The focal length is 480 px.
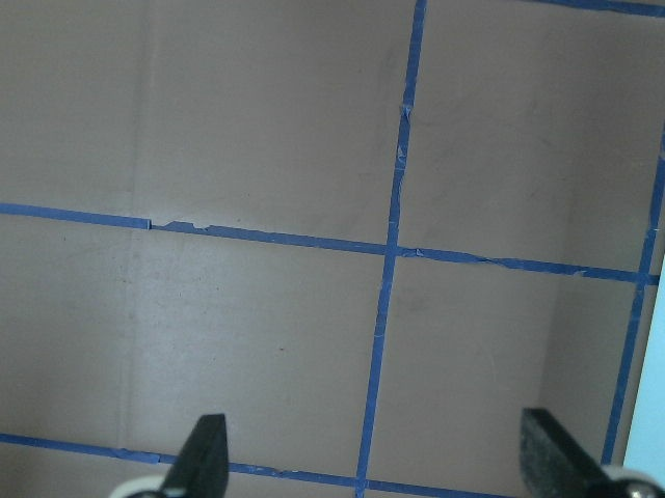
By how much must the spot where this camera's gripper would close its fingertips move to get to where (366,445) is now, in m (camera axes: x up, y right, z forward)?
(-0.140, 0.020, 0.326)

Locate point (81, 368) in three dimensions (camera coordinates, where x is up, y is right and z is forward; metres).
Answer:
(-0.121, -0.255, 0.487)

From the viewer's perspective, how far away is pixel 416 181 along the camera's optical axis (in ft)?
1.48

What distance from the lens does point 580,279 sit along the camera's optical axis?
45.7 centimetres

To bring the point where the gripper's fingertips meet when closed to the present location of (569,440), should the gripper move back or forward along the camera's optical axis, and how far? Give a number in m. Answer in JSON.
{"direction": "back", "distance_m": 0.037}

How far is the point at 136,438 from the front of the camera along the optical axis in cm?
49.4

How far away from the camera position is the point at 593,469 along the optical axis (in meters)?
0.11

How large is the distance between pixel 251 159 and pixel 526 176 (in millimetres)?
255

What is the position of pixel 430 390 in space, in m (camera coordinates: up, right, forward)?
(-0.140, 0.094, 0.476)

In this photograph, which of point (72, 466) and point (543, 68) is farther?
point (72, 466)

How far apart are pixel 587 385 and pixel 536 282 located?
0.378 feet

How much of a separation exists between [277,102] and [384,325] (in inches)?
9.22

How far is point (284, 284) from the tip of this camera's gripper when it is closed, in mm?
314

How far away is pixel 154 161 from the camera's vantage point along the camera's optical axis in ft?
1.50

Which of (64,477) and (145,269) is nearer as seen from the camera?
(145,269)

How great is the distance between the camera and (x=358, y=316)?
0.47 meters

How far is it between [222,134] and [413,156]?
7.02 inches

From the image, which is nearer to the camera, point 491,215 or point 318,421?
point 491,215

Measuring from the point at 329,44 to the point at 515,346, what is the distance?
0.33 meters

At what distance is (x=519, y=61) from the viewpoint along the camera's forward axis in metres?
0.43

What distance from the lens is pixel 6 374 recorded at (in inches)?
19.32

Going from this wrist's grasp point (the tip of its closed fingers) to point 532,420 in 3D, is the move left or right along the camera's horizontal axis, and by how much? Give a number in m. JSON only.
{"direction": "right", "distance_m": 0.044}

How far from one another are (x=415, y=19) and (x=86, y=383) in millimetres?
474

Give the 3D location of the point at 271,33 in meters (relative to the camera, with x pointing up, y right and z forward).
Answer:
(0.196, -0.057, 0.439)

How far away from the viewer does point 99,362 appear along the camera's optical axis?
48.5 cm
